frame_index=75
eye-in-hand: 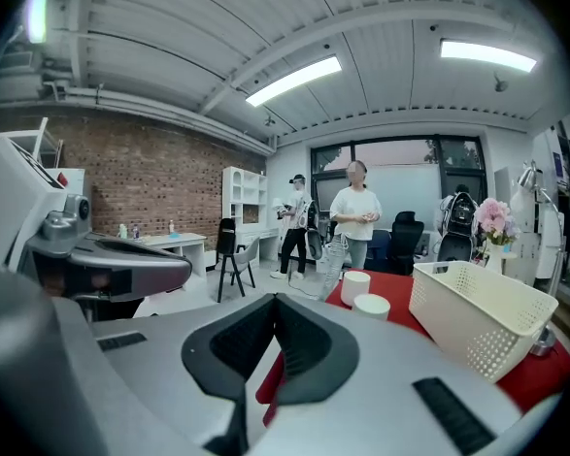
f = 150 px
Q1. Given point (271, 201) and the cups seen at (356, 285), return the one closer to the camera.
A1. cups seen at (356, 285)

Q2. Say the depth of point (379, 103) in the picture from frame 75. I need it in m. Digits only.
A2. 1.71

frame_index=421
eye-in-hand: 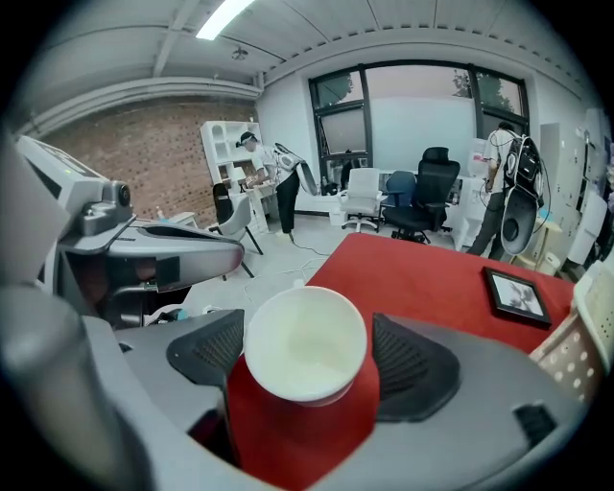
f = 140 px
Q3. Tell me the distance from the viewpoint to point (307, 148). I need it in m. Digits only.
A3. 2.25

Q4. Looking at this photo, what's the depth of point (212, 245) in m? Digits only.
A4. 0.10

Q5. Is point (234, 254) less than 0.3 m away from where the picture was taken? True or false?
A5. True.

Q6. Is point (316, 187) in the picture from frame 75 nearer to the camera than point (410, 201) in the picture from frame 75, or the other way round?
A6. point (410, 201) in the picture from frame 75

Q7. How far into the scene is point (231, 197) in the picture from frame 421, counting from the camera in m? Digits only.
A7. 1.91

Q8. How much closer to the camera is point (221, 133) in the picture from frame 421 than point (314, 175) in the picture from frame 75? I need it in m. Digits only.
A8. 1.49

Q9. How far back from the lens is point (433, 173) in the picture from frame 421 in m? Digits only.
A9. 1.10

